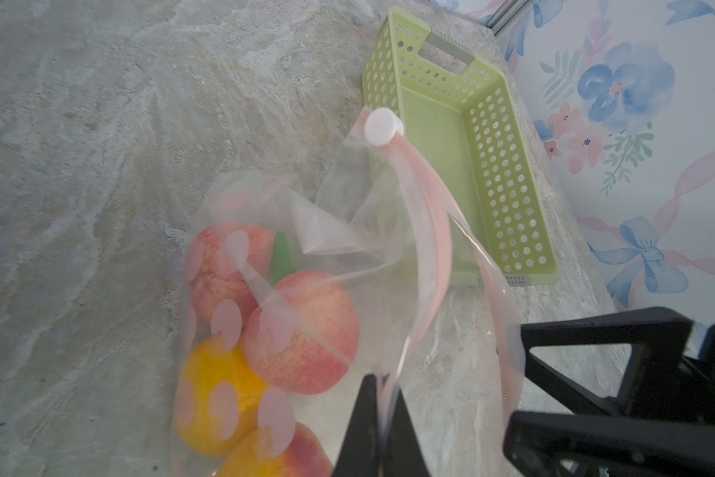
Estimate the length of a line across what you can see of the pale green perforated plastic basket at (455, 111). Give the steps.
True span ≈ 29.9 cm
Opposite edges: (383, 26), (547, 229)
Apparent span = √((547 - 383)² + (229 - 26)²) = 261 px
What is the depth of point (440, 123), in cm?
44.8
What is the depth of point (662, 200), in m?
0.535
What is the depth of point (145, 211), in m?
0.217
